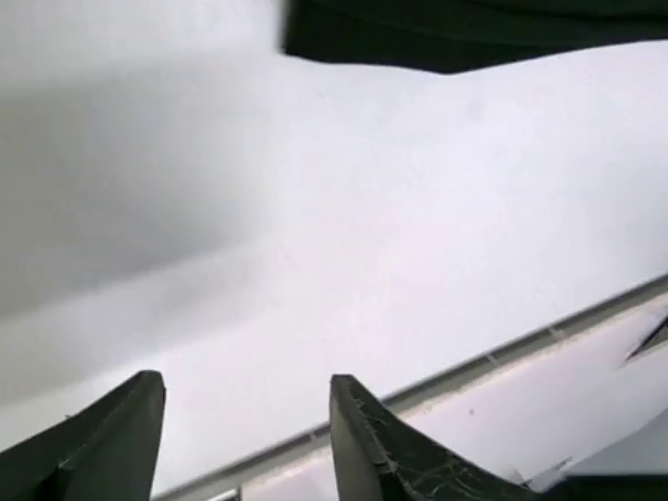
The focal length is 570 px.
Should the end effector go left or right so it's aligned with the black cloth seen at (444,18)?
right
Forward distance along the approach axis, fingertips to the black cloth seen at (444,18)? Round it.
Close to 7 cm.
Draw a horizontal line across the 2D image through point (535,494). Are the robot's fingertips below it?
No.
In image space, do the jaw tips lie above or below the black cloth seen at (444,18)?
The jaw tips appear below the black cloth seen at (444,18) in the photo.
